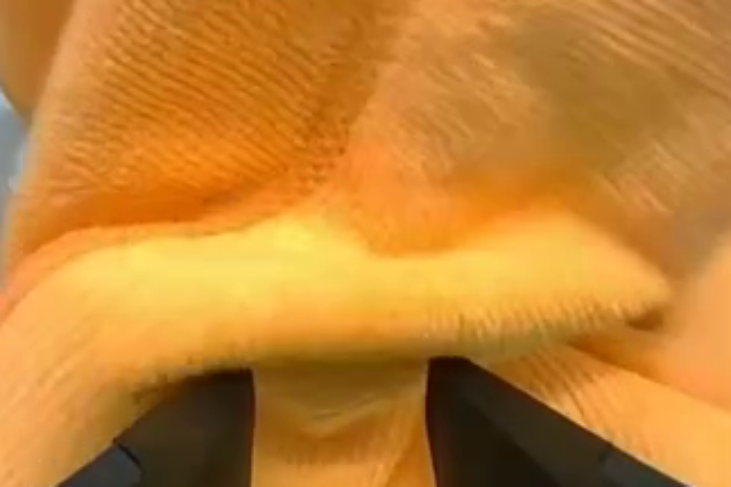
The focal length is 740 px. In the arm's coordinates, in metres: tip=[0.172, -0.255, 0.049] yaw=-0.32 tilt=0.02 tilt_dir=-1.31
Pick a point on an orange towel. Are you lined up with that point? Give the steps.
Orange towel: at (331, 311)
Spot straight below the gripper: (349, 389)
Gap right in the picture ~ -0.003 m
Gap up in the picture ~ 0.017 m
Picture right, in the arm's axes = (cos(yaw), sin(yaw)) = (cos(-0.32), sin(-0.32)) = (0.949, -0.315)
Picture up, in the arm's axes = (-sin(yaw), cos(yaw)) = (0.315, 0.949)
Move = gap right * picture right + gap up * picture up = -0.003 * (0.949, -0.315) + 0.017 * (0.315, 0.949) = (0.003, 0.017) m
Target = tip + move = (0.172, -0.255) + (0.003, 0.017) = (0.175, -0.238) m
Distance to move = sqrt(0.003**2 + 0.017**2) = 0.017 m
Lined up (within 0.02 m)? 0.017 < 0.02, so yes
